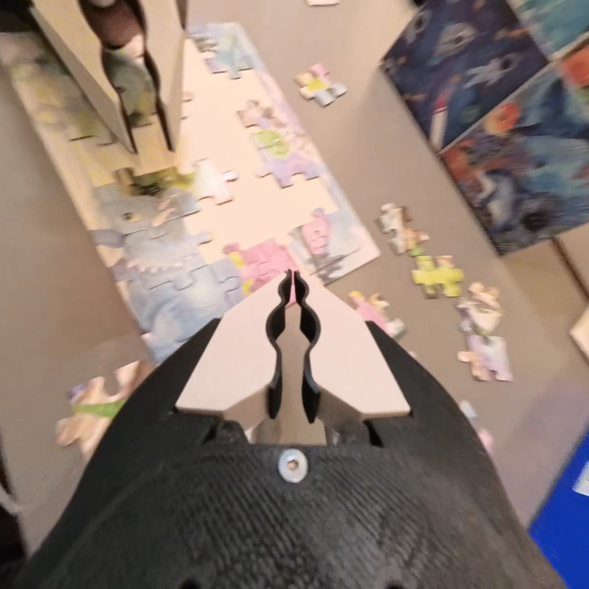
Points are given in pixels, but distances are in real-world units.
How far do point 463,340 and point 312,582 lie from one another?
27.8 centimetres

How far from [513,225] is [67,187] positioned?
433 mm

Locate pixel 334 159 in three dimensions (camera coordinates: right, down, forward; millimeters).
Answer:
(43, -145, 266)

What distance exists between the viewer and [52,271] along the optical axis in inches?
6.59

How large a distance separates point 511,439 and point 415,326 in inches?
5.65

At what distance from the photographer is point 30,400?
0.485 ft

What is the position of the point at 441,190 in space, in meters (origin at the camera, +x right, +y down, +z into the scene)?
(0.181, -0.129, 0.304)

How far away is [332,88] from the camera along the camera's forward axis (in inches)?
11.52

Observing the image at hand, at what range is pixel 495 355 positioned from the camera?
26.2 cm

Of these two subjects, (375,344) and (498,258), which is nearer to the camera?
(375,344)

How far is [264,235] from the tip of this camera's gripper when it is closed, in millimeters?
82

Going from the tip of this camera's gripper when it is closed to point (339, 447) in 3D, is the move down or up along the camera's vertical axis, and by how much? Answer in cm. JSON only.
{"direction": "down", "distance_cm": 4.8}

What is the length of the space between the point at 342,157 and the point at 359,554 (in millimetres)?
303

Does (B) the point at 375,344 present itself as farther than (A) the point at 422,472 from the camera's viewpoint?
Yes

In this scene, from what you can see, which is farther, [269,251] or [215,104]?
[215,104]

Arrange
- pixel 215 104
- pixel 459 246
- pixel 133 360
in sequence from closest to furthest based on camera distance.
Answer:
1. pixel 133 360
2. pixel 215 104
3. pixel 459 246

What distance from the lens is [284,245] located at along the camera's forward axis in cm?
22.3

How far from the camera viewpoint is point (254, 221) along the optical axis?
22.0cm

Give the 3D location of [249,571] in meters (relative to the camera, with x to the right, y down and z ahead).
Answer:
(-0.007, 0.042, 0.038)

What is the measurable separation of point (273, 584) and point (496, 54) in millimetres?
420

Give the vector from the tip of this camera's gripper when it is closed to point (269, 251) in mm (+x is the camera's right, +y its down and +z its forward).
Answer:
(-22, -23, 64)

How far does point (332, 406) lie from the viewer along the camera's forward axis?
0.225ft

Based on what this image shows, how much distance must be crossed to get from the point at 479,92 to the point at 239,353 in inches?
14.94

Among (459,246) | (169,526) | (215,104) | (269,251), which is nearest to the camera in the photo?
(169,526)

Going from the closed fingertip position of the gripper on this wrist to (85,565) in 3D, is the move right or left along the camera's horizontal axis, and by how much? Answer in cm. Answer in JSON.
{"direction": "left", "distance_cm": 3.2}

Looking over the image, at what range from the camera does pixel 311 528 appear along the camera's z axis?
0.042 m

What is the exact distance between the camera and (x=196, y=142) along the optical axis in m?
0.223
